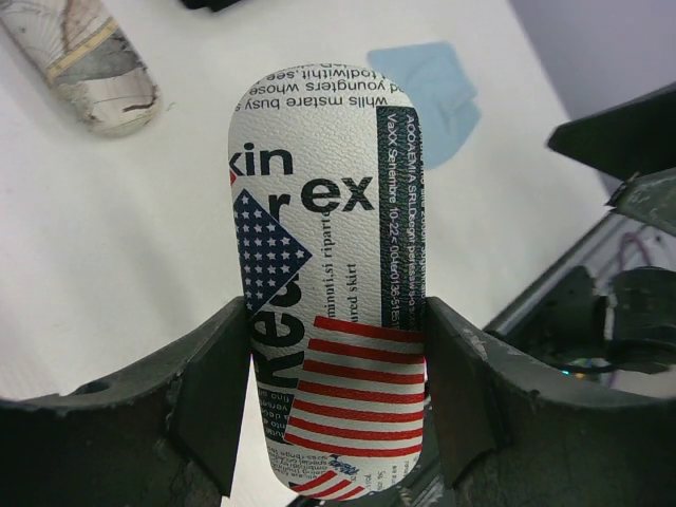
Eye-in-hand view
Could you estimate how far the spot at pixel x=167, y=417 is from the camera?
7.3 cm
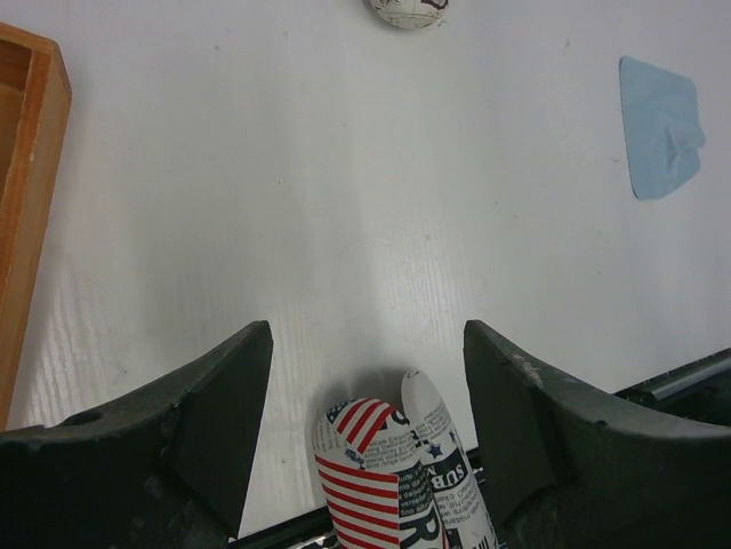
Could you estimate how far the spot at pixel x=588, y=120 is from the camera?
39.4 cm
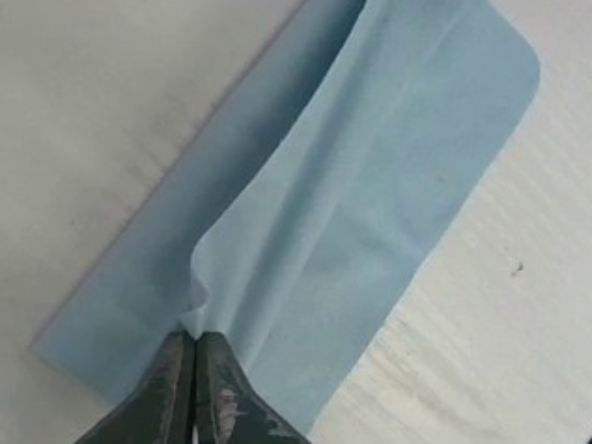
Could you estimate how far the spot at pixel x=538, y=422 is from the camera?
19.1 cm
